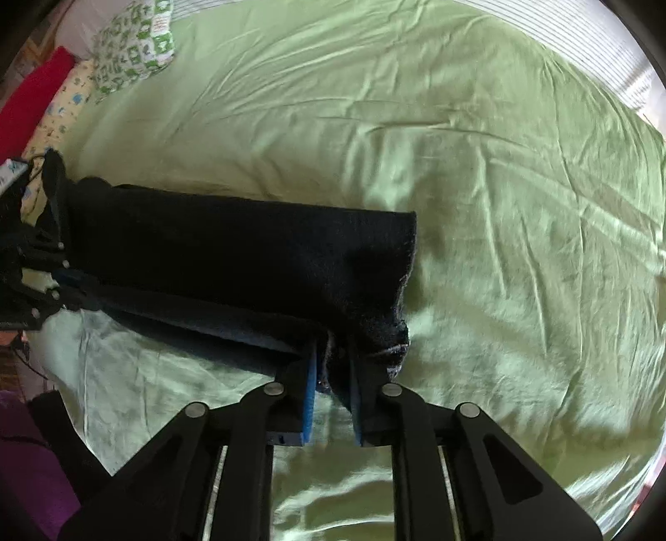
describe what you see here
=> a gripper is holding the edge of a folded black cloth lying on a wrinkled light green sheet, with another gripper at the left and some pillows in the top left corner.
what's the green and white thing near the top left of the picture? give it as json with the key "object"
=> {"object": "pillow"}
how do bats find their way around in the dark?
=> most bats use echolocation, making high-pitched calls and listening for the echoes.
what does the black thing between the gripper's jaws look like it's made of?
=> it looks like it's made of soft fabric.
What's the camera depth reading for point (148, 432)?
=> 132 millimetres.
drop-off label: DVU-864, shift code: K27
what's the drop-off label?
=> it's DVU-864
